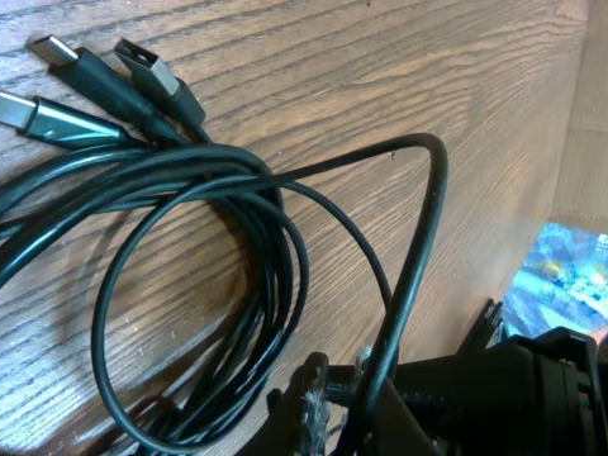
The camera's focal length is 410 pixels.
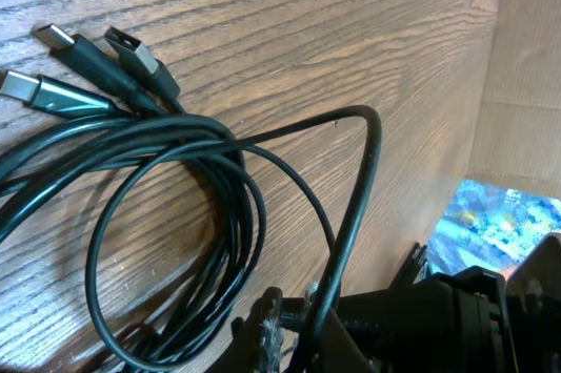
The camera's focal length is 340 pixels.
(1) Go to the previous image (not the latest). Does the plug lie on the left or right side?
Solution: left
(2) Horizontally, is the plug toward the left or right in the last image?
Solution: left
